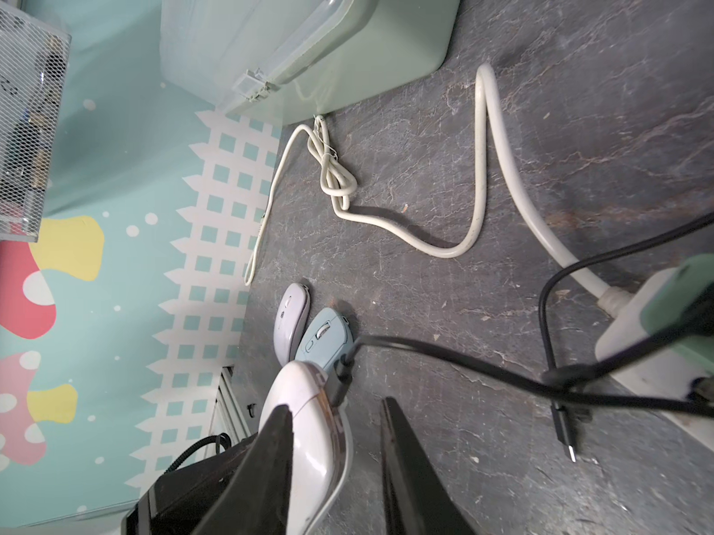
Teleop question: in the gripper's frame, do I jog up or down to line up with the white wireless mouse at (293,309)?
Move down.

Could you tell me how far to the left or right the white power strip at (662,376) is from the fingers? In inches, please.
Close to 4.9 in to the right.

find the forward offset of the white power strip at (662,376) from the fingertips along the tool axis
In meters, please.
Roughly 0.022 m ahead of the tips.

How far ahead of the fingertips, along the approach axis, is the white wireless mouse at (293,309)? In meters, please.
0.264 m more.

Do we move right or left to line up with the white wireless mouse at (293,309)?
Hmm, left.

